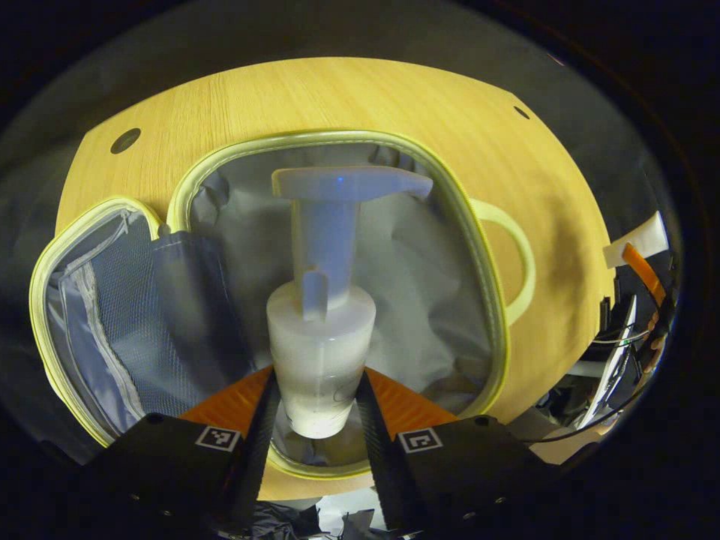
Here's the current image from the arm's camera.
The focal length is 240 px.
- Tell me the distance from the camera to the bench located at column 304, row 97. I need it in inches. Roughly is fine.
- 9 inches
- Quick one: the surface at column 254, row 445 or the surface at column 255, row 390, which is farther out from the camera?
- the surface at column 255, row 390
- The loop handle located at column 515, row 259 is less than 30 inches from camera, true? True or false?
- true
- Along the viewing direction, how far away is the pump bottle located at column 321, row 353 in inches? Roughly is fine.
- 3 inches
- How far does the surface at column 262, row 412 lie from the point of view of this shot in inches? Roughly is fine.
- 3 inches
